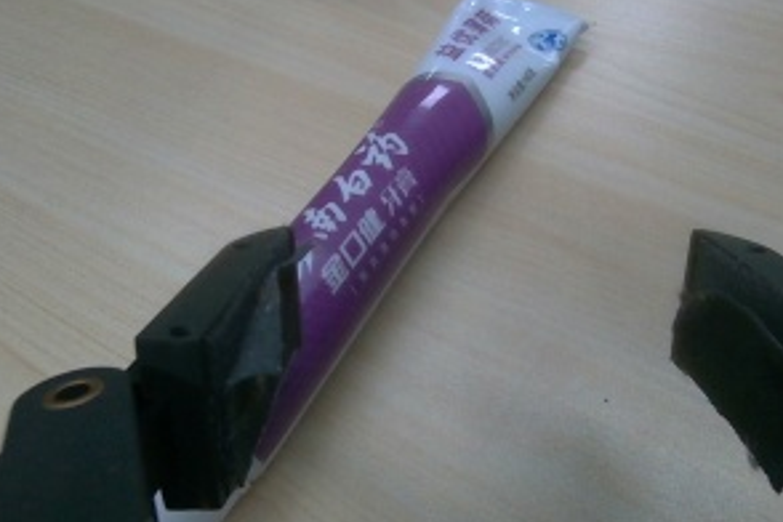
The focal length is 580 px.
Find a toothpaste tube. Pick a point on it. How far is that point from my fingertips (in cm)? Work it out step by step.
Where the fingertips would meet: at (481, 257), depth: about 11.2 cm
Toothpaste tube: at (363, 222), depth: about 13.4 cm
Forward = object depth - fingertip depth = 13.4 - 11.2 = 2.2 cm
Right of the fingertips: about -2.5 cm
Down from the fingertips: about -0.7 cm
Total distance = sqrt(forward^2 + right^2 + down^2) = sqrt(2.2^2 + (-2.5)^2 + (-0.7)^2) = 3.4 cm
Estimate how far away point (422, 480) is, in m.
0.131
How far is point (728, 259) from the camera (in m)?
0.083
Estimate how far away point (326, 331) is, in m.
0.126
